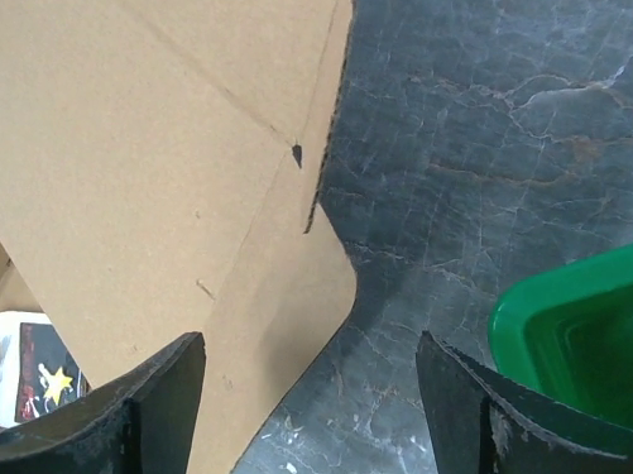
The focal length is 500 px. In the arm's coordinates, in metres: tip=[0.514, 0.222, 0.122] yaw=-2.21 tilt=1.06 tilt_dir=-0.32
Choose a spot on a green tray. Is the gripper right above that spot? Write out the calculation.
Green tray: at (612, 333)
Going straight down, the gripper lands at: (308, 343)
Offset right in the picture ≈ 0.085 m
Offset up in the picture ≈ 0.002 m
Picture right, in the arm's axes = (cos(yaw), sin(yaw)) = (cos(-2.21), sin(-2.21)) = (-0.597, -0.803)
Picture up, in the arm's axes = (-sin(yaw), cos(yaw)) = (0.803, -0.597)
Move = offset right × picture right + offset up × picture up = 0.085 × (-0.597, -0.803) + 0.002 × (0.803, -0.597) = (-0.049, -0.069) m
New position = tip + move = (0.514, 0.222) + (-0.049, -0.069) = (0.465, 0.153) m
Distance to move = √((-0.049)² + (-0.069)²) = 0.085 m
Lined up (within 0.02 m)? 0.085 ≥ 0.02, so no
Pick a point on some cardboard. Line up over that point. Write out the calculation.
Cardboard: at (132, 127)
Going straight down, the gripper lands at: (308, 343)
Offset right in the picture ≈ -0.087 m
Offset up in the picture ≈ 0.089 m
Picture right, in the arm's axes = (cos(yaw), sin(yaw)) = (cos(-2.21), sin(-2.21)) = (-0.597, -0.803)
Picture up, in the arm's axes = (-sin(yaw), cos(yaw)) = (0.803, -0.597)
Move = offset right × picture right + offset up × picture up = -0.087 × (-0.597, -0.803) + 0.089 × (0.803, -0.597) = (0.123, 0.017) m
New position = tip + move = (0.514, 0.222) + (0.123, 0.017) = (0.637, 0.239) m
Distance to move = √(0.123² + 0.017²) = 0.124 m
Lined up before moving (within 0.02 m)? 0.124 ≥ 0.02, so no
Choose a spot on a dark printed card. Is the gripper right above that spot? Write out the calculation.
Dark printed card: at (53, 382)
Going straight down, the gripper lands at: (308, 343)
Offset right in the picture ≈ -0.281 m
Offset up in the picture ≈ -0.034 m
Picture right, in the arm's axes = (cos(yaw), sin(yaw)) = (cos(-2.21), sin(-2.21)) = (-0.597, -0.803)
Picture up, in the arm's axes = (-sin(yaw), cos(yaw)) = (0.803, -0.597)
Move = offset right × picture right + offset up × picture up = -0.281 × (-0.597, -0.803) + (-0.034) × (0.803, -0.597) = (0.140, 0.246) m
New position = tip + move = (0.514, 0.222) + (0.140, 0.246) = (0.654, 0.468) m
Distance to move = √(0.140² + 0.246²) = 0.283 m
Lined up (within 0.02 m)? 0.283 ≥ 0.02, so no
